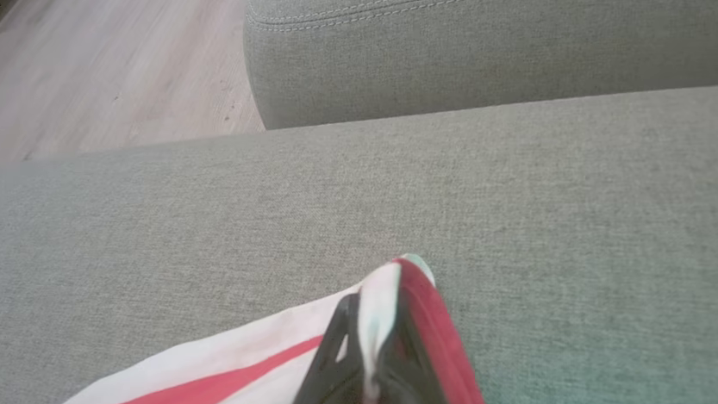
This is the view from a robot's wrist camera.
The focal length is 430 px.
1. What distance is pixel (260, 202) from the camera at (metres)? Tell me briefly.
0.185 m, roughly.
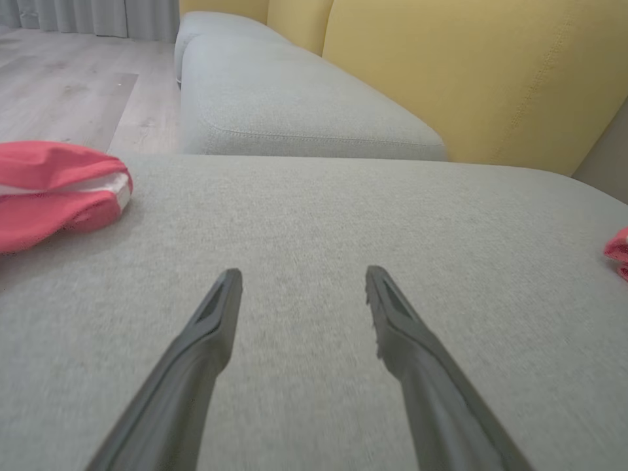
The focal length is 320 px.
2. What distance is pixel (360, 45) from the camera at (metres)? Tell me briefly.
1.188 m, roughly.
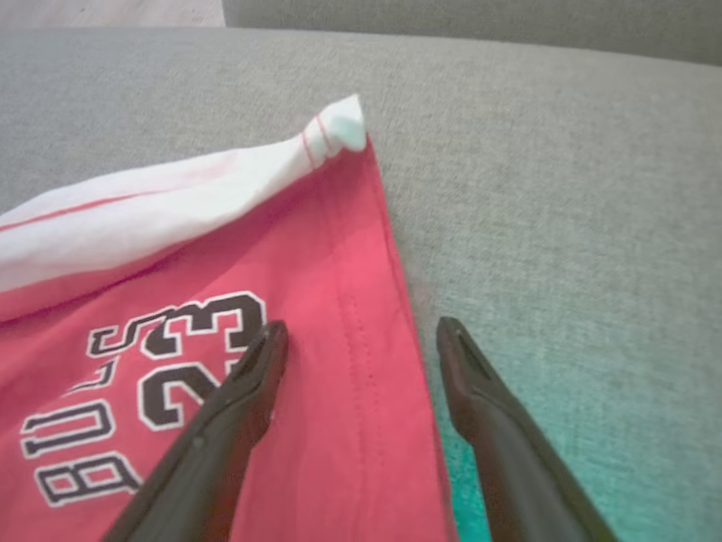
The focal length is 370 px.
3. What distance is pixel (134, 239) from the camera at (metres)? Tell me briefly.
0.107 m, roughly.
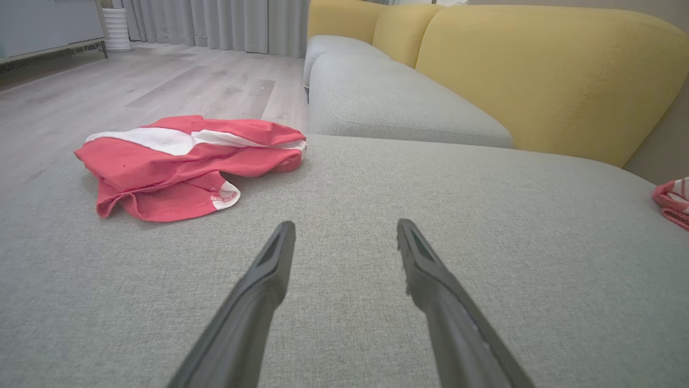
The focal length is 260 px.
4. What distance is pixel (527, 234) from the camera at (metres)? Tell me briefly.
0.277 m, roughly.
